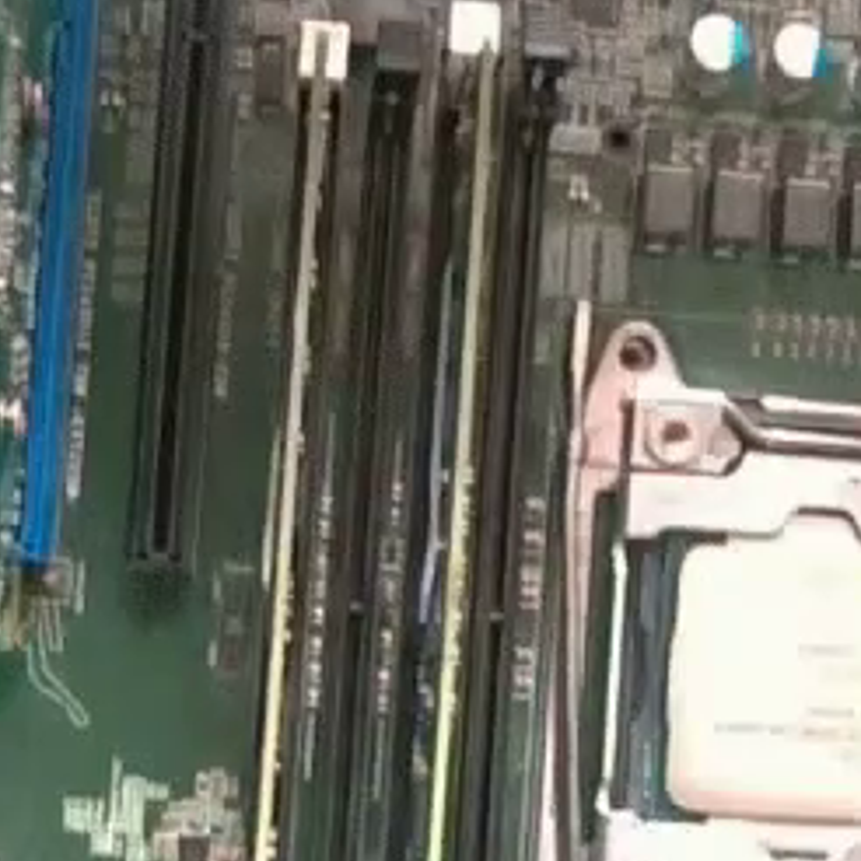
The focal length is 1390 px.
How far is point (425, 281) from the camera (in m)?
0.203
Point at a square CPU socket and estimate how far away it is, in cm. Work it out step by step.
Pixel: (813, 708)
Opposite edges: (809, 819), (826, 515)
Span in the image = √((826 − 809)² + (819 − 515)²) = 304 px
Physical span ≈ 4.4 cm
Distance from the camera = focal length × physical span ÷ span in the image = 1390 × 4.4 ÷ 304 = 20.1 cm
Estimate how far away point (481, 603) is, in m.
0.203
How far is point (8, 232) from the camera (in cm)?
17.3
